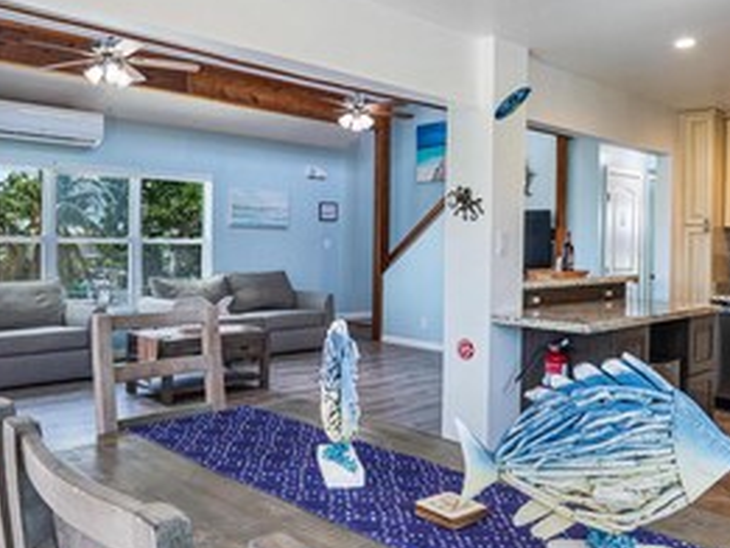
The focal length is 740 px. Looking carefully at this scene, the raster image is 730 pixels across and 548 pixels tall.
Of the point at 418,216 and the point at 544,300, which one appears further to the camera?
the point at 418,216

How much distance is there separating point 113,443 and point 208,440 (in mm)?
226

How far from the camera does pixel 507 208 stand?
13.4ft

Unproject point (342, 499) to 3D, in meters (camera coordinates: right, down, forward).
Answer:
(-0.04, 0.43, 1.46)

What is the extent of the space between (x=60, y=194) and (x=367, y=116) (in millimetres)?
3179

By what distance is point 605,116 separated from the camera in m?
5.06

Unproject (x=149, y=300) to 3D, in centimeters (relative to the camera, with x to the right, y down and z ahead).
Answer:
(-221, 25, 761)

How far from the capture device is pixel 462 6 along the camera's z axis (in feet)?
11.5

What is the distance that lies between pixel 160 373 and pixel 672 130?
16.1ft

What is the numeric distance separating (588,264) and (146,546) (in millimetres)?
6549

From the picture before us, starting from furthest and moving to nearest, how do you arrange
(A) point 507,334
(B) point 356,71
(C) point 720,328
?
1. (C) point 720,328
2. (A) point 507,334
3. (B) point 356,71

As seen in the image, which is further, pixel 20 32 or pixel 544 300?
pixel 20 32

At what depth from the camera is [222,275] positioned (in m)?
7.99

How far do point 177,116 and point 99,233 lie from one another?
146 cm

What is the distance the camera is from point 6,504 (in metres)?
0.97

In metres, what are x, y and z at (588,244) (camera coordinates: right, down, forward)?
(2.08, -0.29, 6.82)

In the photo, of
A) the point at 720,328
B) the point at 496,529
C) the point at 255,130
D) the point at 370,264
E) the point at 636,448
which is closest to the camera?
the point at 636,448

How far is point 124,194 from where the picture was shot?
7.80 metres

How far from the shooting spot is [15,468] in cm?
95

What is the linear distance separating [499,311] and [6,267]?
514 centimetres

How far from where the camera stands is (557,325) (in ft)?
12.2

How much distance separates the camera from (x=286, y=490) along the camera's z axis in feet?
4.88

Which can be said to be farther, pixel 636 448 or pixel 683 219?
pixel 683 219
